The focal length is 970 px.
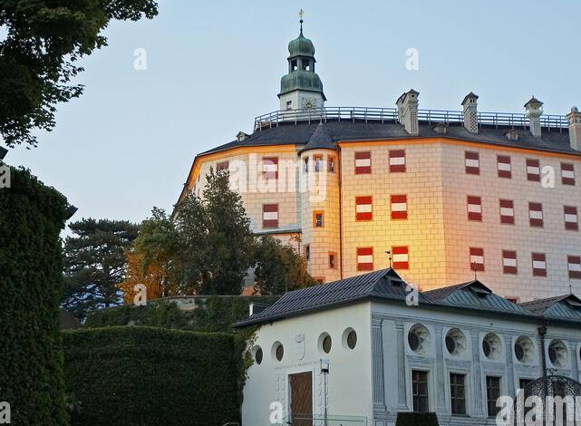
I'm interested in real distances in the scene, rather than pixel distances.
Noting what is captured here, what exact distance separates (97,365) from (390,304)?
11.9 meters

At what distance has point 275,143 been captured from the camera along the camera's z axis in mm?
68906

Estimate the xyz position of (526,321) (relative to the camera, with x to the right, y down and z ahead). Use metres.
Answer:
(9.54, 4.39, 39.41)

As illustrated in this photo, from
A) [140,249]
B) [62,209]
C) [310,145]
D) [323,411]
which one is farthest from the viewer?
[310,145]

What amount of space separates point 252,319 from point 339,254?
24.8 m

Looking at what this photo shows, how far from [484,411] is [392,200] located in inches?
1165

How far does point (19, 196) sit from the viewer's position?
21206mm

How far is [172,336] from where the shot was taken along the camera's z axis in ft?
131

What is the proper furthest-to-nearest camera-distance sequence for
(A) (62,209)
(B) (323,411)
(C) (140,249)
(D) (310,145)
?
(D) (310,145), (C) (140,249), (B) (323,411), (A) (62,209)

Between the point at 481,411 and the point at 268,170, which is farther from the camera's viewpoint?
the point at 268,170

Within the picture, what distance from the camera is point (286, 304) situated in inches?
1586

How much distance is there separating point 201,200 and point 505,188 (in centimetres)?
2141

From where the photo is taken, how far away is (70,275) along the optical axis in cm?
7948

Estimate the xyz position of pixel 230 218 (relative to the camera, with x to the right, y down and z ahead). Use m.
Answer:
(-3.42, 0.34, 55.46)

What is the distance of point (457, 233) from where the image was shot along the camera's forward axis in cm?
6502

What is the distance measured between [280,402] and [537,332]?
10841 mm

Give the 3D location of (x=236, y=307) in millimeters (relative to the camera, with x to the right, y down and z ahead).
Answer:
(-2677, 4662, 47684)

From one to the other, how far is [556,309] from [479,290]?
4.07 metres

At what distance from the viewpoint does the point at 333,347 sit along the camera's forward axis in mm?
36457

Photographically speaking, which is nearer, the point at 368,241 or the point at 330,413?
the point at 330,413

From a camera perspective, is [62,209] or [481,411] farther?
[481,411]

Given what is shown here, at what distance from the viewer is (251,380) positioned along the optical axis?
133 feet

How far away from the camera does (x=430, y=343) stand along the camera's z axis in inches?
1431
